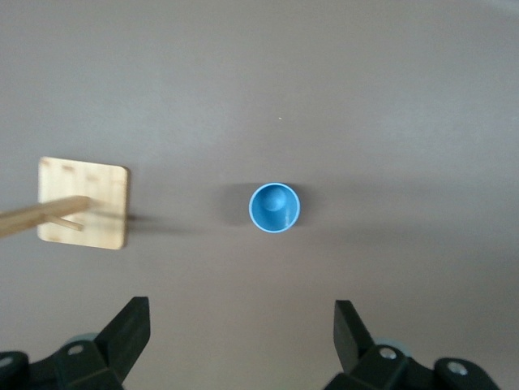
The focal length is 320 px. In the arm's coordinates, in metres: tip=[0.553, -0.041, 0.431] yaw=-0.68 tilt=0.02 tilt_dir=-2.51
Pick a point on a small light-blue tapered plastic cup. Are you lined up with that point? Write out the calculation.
Small light-blue tapered plastic cup: pixel (274, 206)
Where the gripper would land: (257, 210)
Gap right in the image ~ 0.032 m
Gap up in the image ~ 0.000 m
Image right, in the arm's axes = (cos(yaw), sin(yaw)) = (cos(-0.68), sin(-0.68)) = (0.778, -0.629)
Image up, in the arm's axes = (-sin(yaw), cos(yaw)) = (0.629, 0.778)
Move = gap right * image right + gap up * image up = 0.032 * (0.778, -0.629) + 0.000 * (0.629, 0.778) = (0.025, -0.020) m
Target = tip + move = (0.553, -0.041) + (0.025, -0.020) = (0.578, -0.061) m
Length of the move = sqrt(0.025**2 + (-0.020)**2) = 0.032 m
Lined up (within 0.02 m)? 0.032 >= 0.02, so no
